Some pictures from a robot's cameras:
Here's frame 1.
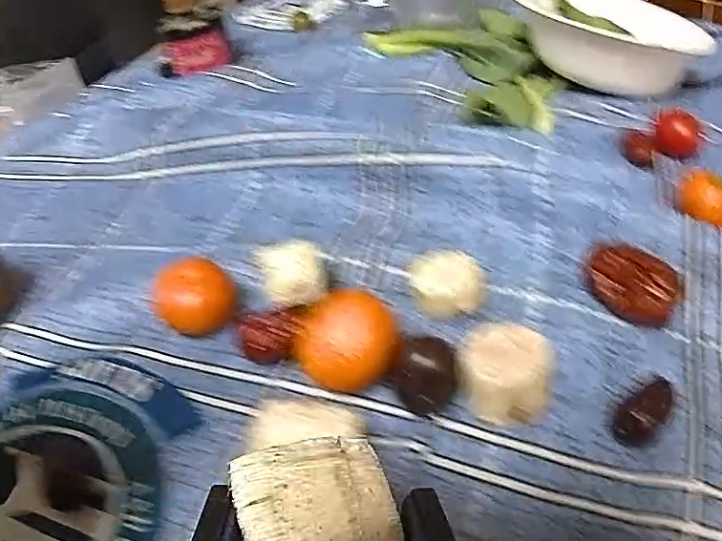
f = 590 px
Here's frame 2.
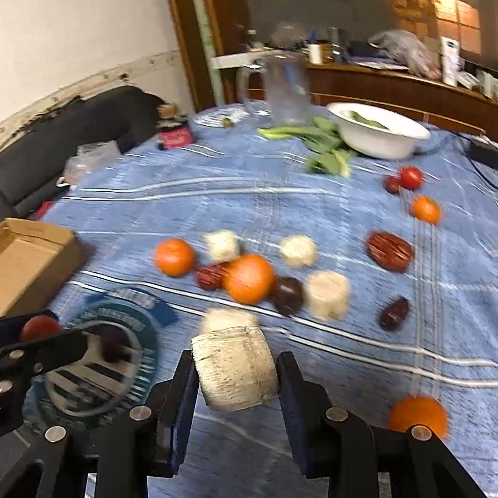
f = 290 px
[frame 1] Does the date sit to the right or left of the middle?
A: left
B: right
B
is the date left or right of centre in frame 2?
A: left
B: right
B
